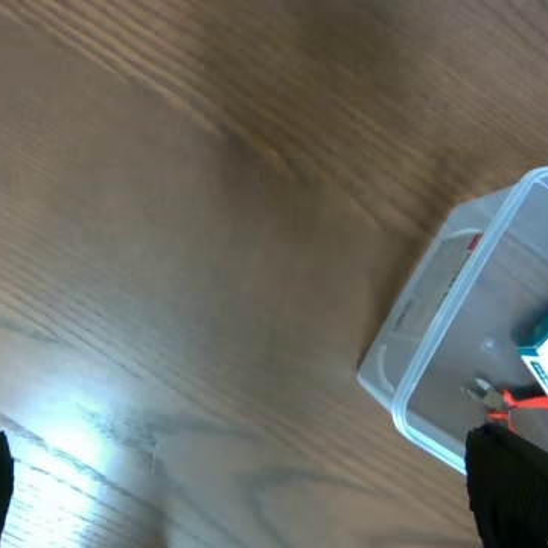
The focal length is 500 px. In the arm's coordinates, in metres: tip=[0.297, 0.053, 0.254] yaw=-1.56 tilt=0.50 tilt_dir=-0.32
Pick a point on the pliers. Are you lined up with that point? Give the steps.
Pliers: at (493, 398)
Spot straight below the gripper: (188, 325)
Offset right in the picture ≈ 0.242 m
Offset up in the picture ≈ -0.059 m
Picture right, in the arm's axes = (cos(yaw), sin(yaw)) = (cos(-1.56), sin(-1.56)) = (0.011, -1.000)
Picture up, in the arm's axes = (-sin(yaw), cos(yaw)) = (1.000, 0.011)
Move = offset right × picture right + offset up × picture up = 0.242 × (0.011, -1.000) + (-0.059) × (1.000, 0.011) = (-0.056, -0.243) m
Target = tip + move = (0.297, 0.053) + (-0.056, -0.243) = (0.241, -0.190) m
Length of the move = √((-0.056)² + (-0.243)²) = 0.249 m
Lined up (within 0.02 m)? 0.249 ≥ 0.02, so no
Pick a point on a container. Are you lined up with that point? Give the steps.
Container: at (538, 238)
Spot straight below the gripper: (188, 325)
Offset right in the picture ≈ 0.277 m
Offset up in the picture ≈ 0.070 m
Picture right, in the arm's axes = (cos(yaw), sin(yaw)) = (cos(-1.56), sin(-1.56)) = (0.011, -1.000)
Picture up, in the arm's axes = (-sin(yaw), cos(yaw)) = (1.000, 0.011)
Move = offset right × picture right + offset up × picture up = 0.277 × (0.011, -1.000) + 0.070 × (1.000, 0.011) = (0.073, -0.276) m
Target = tip + move = (0.297, 0.053) + (0.073, -0.276) = (0.370, -0.223) m
Length of the move = √(0.073² + (-0.276)²) = 0.285 m
Lined up (within 0.02 m)? 0.285 ≥ 0.02, so no
